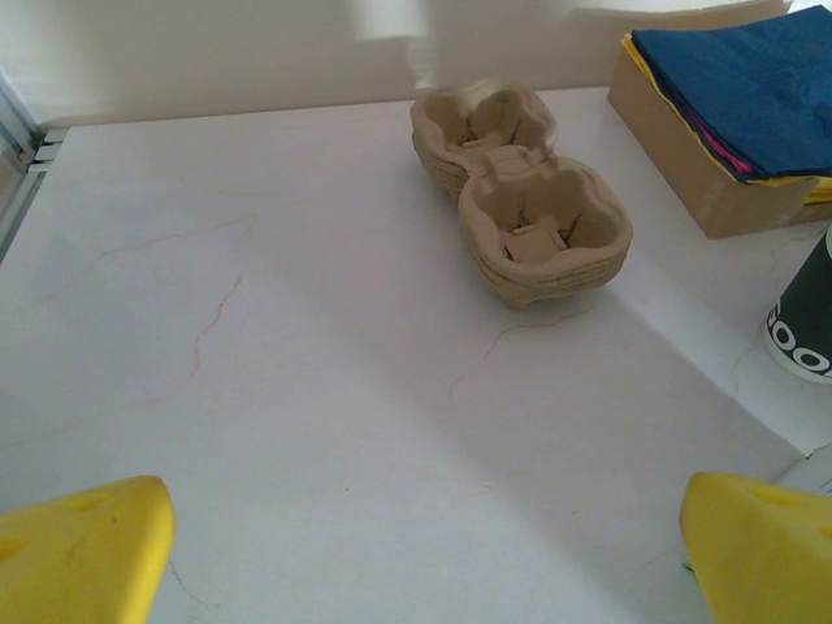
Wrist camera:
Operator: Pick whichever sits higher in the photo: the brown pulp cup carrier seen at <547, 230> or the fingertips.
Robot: The brown pulp cup carrier seen at <547, 230>
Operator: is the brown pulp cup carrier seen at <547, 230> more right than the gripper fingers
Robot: Yes
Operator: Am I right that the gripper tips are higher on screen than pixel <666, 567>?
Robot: Yes
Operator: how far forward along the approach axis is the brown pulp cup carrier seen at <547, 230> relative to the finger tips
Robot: ~0.304 m
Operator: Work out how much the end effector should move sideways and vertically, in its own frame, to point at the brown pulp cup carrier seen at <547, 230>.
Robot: Right 0.095 m; down 0.040 m
